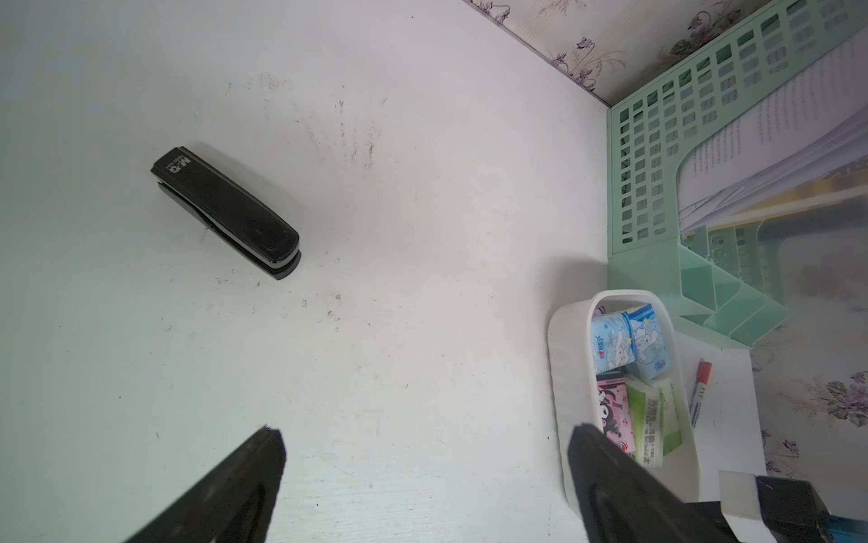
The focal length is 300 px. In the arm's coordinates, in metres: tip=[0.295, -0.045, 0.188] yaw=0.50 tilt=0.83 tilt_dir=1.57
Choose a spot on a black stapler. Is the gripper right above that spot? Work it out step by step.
Black stapler: pixel (225, 214)
Going straight down, the gripper lands at: (328, 381)
Offset right in the picture: about -0.081 m
Offset up in the picture: about 0.109 m
Picture right, in the arm's axes = (cos(yaw), sin(yaw)) = (cos(0.50), sin(0.50)) = (0.878, 0.479)
Picture up, in the arm's axes = (-sin(yaw), cos(yaw)) = (-0.479, 0.878)
Move = offset right * picture right + offset up * picture up = -0.081 * (0.878, 0.479) + 0.109 * (-0.479, 0.878) = (-0.123, 0.057) m
Goal = tip + move = (0.295, -0.045) + (-0.123, 0.057) = (0.172, 0.012) m
Distance to move = sqrt((-0.123)^2 + 0.057^2) = 0.136 m
Lined up (within 0.02 m)? 0.136 >= 0.02, so no
